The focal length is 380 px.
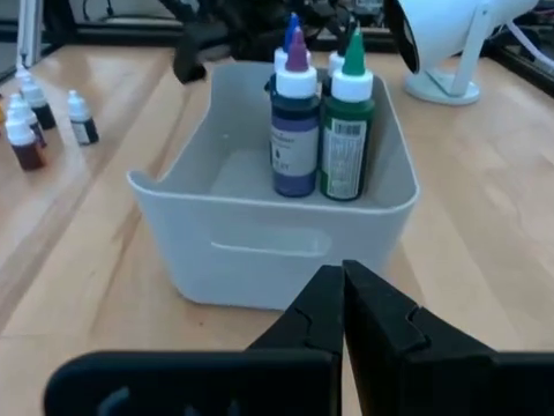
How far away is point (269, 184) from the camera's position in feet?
1.020

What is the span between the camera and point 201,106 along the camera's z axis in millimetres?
440

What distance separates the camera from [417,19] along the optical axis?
401 mm

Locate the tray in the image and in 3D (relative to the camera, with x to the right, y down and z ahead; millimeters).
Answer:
(270, 236), at (-3, 13, 169)

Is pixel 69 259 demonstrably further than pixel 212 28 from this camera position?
No

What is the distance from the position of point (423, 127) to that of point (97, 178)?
1.082ft

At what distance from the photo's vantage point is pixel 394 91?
1.607 ft

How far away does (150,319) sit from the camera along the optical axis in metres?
0.212

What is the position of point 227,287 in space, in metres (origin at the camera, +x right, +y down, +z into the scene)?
(-0.026, 0.042, 0.201)

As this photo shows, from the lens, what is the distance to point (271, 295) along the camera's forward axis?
20.1 centimetres

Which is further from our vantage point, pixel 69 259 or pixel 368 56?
pixel 368 56

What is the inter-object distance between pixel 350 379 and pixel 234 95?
0.233 meters

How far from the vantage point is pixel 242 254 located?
0.180 meters

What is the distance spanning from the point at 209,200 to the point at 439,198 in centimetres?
21.7

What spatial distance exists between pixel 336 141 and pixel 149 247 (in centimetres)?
14.6

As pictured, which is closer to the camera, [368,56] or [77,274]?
[77,274]

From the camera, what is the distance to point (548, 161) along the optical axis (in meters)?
0.353

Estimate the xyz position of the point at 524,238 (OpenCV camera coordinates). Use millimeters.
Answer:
(184, 23, 264)
